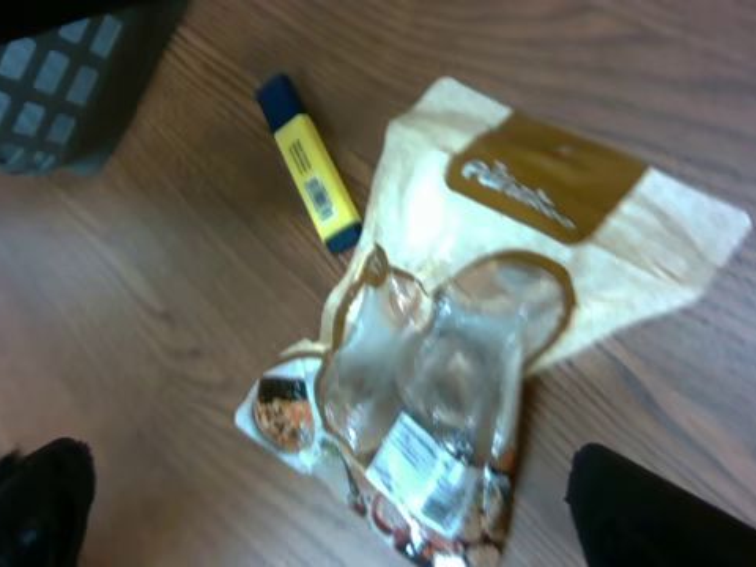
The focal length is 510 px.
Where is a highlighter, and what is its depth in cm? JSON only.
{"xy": [329, 205], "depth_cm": 28.4}
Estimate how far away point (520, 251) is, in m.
0.21
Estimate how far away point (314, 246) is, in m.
0.31
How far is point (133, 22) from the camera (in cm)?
34.1
